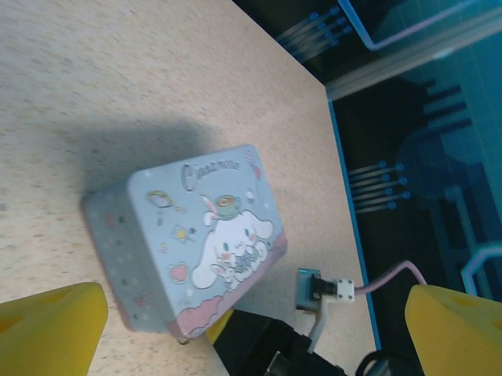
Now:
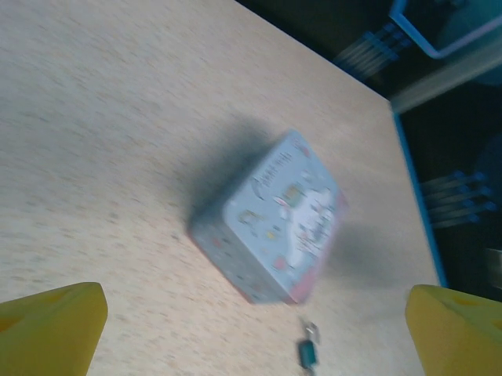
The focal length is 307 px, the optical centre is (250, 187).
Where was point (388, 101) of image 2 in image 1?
[325, 87]
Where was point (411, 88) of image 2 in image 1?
[346, 77]
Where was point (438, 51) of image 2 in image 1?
[375, 43]
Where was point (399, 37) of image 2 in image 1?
[342, 23]
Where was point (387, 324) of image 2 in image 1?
hidden
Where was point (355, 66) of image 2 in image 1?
[297, 47]
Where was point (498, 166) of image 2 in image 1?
[415, 159]
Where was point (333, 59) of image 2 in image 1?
[277, 36]
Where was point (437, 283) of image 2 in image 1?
[358, 265]
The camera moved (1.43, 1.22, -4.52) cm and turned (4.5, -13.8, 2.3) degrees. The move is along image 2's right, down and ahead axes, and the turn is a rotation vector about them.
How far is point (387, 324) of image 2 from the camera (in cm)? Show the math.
Match in image 1: hidden, so can't triangulate
Estimated depth ≈ 50.7 cm
